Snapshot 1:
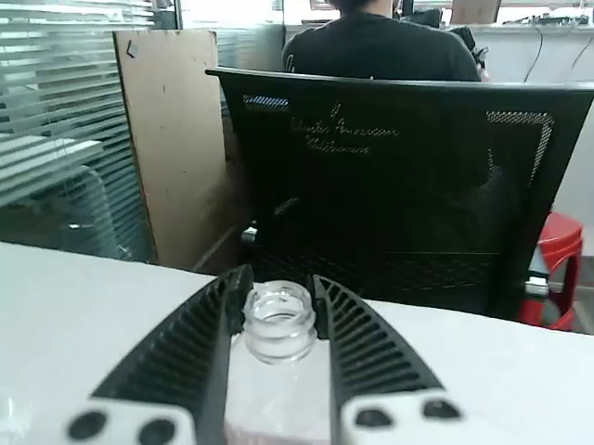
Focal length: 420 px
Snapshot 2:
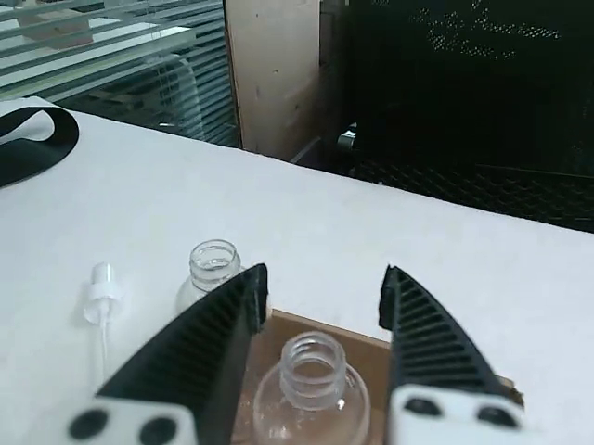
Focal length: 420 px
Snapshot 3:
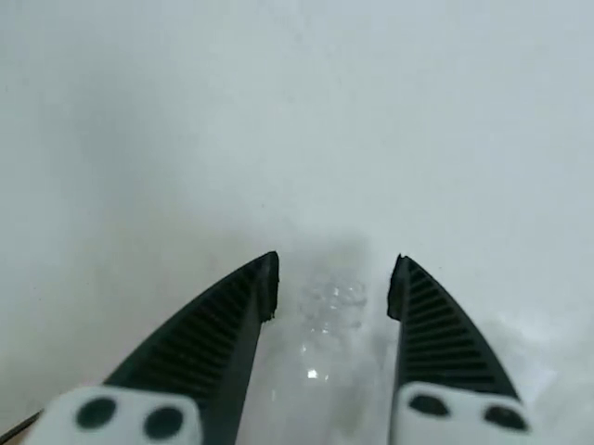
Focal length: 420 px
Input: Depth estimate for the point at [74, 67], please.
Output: Roughly 179 mm.
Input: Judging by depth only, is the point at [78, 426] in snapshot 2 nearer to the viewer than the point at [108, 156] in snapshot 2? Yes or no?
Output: Yes.
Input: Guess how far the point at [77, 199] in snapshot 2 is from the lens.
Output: It's roughly 410 mm from the lens.
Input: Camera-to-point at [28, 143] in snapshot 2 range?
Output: That's 479 mm.
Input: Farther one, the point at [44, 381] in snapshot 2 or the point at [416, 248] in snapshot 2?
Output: The point at [416, 248] in snapshot 2.
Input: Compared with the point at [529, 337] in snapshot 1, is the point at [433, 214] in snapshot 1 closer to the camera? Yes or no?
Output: No.
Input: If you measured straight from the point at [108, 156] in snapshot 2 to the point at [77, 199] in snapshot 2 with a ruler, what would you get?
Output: Estimated: 92 mm.
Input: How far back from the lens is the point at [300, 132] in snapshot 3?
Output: Approximately 158 mm.
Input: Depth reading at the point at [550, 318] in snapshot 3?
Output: Its depth is about 142 mm.
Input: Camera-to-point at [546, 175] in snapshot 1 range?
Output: I'd say 533 mm.
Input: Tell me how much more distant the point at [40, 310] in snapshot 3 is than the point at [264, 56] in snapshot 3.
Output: Close to 32 mm.
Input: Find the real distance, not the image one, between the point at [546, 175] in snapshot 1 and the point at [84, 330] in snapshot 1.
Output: Close to 566 mm.
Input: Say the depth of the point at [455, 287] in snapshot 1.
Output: Approximately 658 mm.
